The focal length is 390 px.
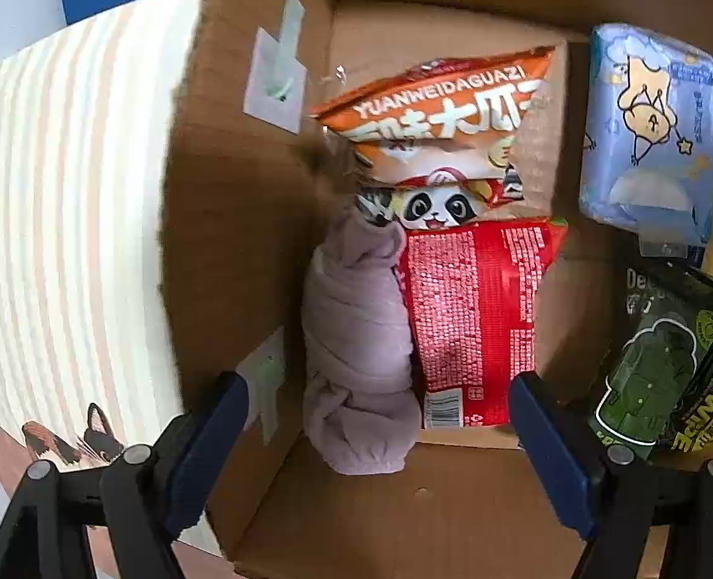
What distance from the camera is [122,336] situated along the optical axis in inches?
8.77

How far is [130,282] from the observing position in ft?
0.70

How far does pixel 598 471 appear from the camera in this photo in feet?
0.22

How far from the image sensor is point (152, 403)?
23.1cm

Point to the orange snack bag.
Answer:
(448,120)

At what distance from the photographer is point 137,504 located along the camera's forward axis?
0.195 ft

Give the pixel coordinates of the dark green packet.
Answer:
(648, 364)
